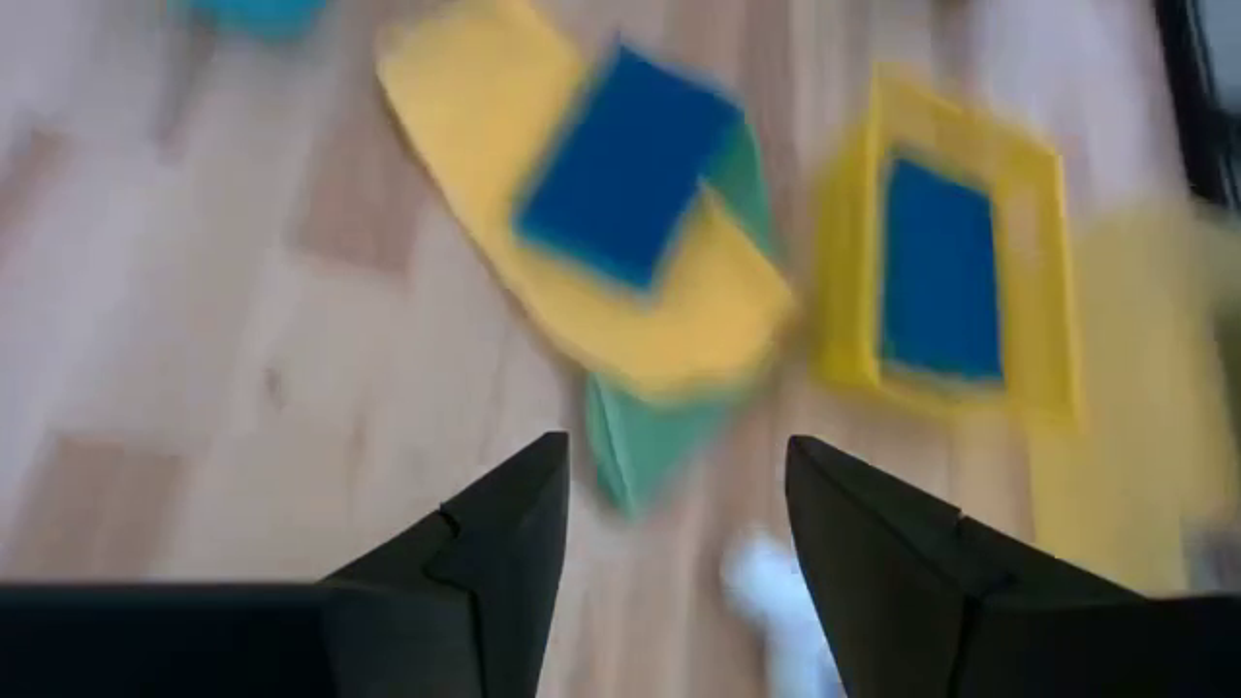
Is the blue sponge at column 652, row 125 narrower than a width of 4 centimeters?
A. No B. Yes
Answer:
A.
In the image, to move the green cloth at column 644, row 435 to the blue sponge at column 652, row 125, is the direction down or up?
A. up B. down
Answer:
A.
